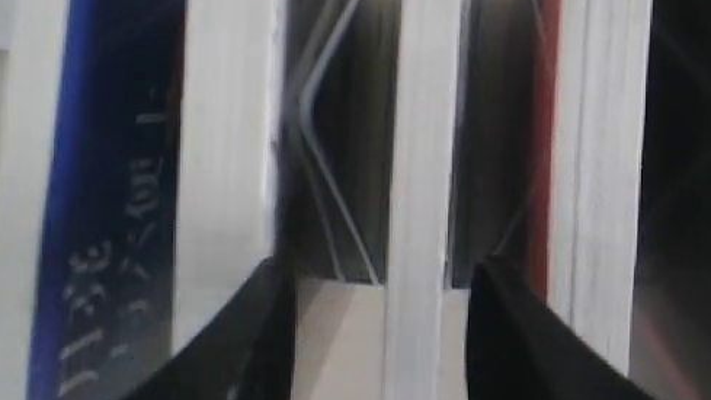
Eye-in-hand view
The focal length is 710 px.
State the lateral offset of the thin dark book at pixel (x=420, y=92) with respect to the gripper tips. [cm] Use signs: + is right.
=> 0.7
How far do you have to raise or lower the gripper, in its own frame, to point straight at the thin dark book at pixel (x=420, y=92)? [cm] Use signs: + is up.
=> 2.9
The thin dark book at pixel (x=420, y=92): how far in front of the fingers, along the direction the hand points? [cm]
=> 2.9
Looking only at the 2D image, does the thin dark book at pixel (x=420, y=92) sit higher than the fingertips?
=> yes
